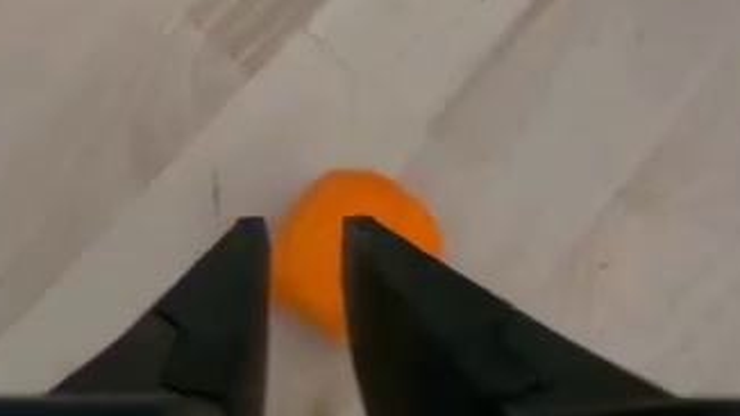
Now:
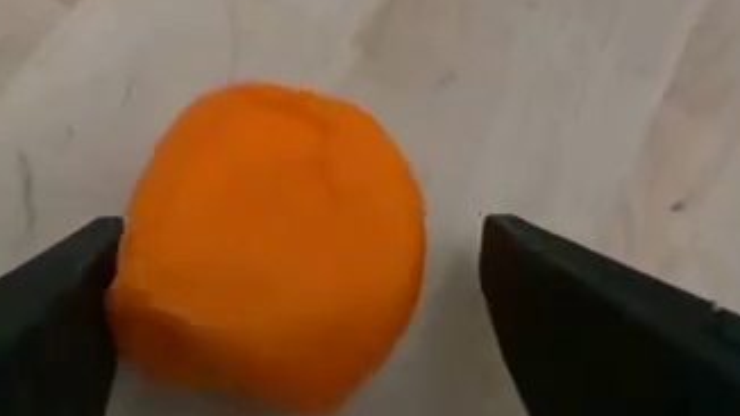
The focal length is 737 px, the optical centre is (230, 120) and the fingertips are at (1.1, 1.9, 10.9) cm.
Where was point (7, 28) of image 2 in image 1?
[209, 84]
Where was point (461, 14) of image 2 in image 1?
[499, 118]
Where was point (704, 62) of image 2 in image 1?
[649, 175]
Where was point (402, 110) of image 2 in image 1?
[448, 178]
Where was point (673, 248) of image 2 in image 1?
[593, 291]
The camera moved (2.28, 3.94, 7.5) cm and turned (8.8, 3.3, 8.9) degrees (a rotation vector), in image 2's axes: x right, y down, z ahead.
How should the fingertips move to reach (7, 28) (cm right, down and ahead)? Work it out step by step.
Match in image 1: (209, 84)
Lens distortion: small
With the camera's turn undone = (209, 84) rotated by (-8.8, -3.3, -8.9) degrees = (170, 204)
Disparity in y = 204 - 28 = 176 px
Pixels from centre = 204 - 120 = 84 px
Depth = (focal length * move down - pixels from centre * move ahead) / disparity = (737 * 3.94 - 84 * 7.5) / 176 = (2903.78 - 630) / 176 = 2273.78 / 176 = 12.9 cm
Right of the camera = (x - centre x) * depth / focal length = (7 - 230) * 12.9 / 737 = -3.9 cm
Down from the camera = (y - centre y) * depth / focal length = (28 - 120) * 12.9 / 737 = -1.6 cm
From the fingertips = (right, down, depth) - fingertips = (-3.9, -1.6, 12.9) - (1.1, 1.9, 10.9) = (-5.0, -3.5, 2.0) cm
Between the fingers? no
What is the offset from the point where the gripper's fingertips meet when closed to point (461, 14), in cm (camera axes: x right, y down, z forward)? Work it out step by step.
Match in image 1: (499, 118)
Lens distortion: small
With the camera's turn undone = (499, 118) rotated by (-8.8, -3.3, -8.9) degrees = (459, 192)
Disparity in y = 192 - 14 = 178 px
Pixels from centre = 192 - 120 = 72 px
Depth = (focal length * move down - pixels from centre * move ahead) / disparity = (737 * 3.94 - 72 * 7.5) / 178 = (2903.78 - 540) / 178 = 2363.78 / 178 = 13.3 cm
Right of the camera = (x - centre x) * depth / focal length = (461 - 230) * 13.3 / 737 = 4.2 cm
Down from the camera = (y - centre y) * depth / focal length = (14 - 120) * 13.3 / 737 = -1.9 cm
From the fingertips = (right, down, depth) - fingertips = (4.2, -1.9, 13.3) - (1.1, 1.9, 10.9) = (3.1, -3.8, 2.4) cm
Between the fingers? no
